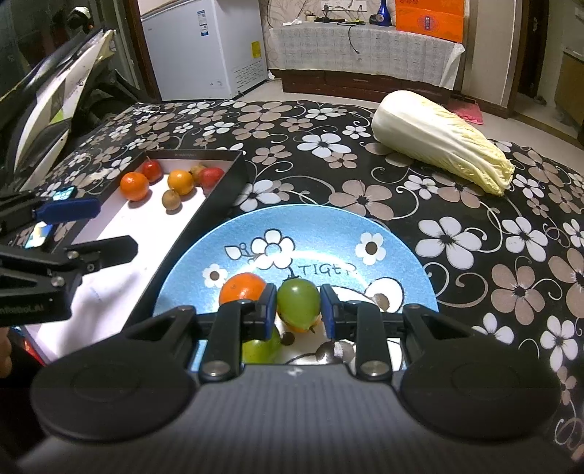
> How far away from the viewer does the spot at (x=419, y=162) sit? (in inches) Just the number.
13.3
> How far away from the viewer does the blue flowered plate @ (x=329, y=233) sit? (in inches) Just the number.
9.4
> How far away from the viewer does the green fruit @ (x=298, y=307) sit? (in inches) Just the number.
5.3
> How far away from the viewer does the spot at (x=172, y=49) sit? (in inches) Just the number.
62.8
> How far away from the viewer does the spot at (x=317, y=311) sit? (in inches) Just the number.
5.3
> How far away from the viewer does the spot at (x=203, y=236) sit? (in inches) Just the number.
8.9
